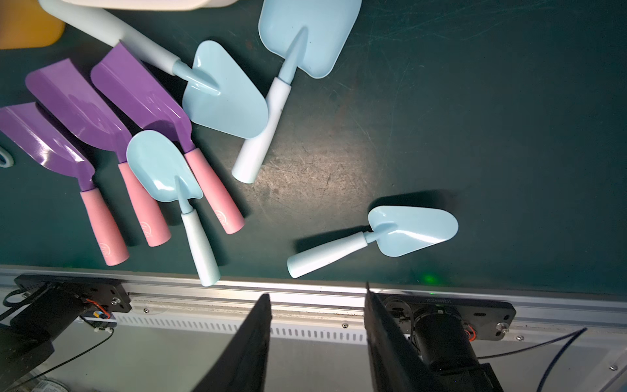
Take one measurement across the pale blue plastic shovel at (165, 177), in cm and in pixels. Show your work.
Real size ~ 16.5 cm
Endpoints: (138, 133), (214, 256)
Size in pixels = sqrt((214 - 138)**2 + (256 - 133)**2) = 145 px
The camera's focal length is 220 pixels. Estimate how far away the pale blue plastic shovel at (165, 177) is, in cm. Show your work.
Distance from the camera = focal length * real size / size in pixels = 220 * 16.5 / 145 = 25.0 cm
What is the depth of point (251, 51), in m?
0.202
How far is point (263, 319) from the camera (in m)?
0.081
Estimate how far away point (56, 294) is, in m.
0.355
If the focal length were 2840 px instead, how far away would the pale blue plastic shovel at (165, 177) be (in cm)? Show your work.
Distance from the camera = focal length * real size / size in pixels = 2840 * 16.5 / 145 = 323.2 cm
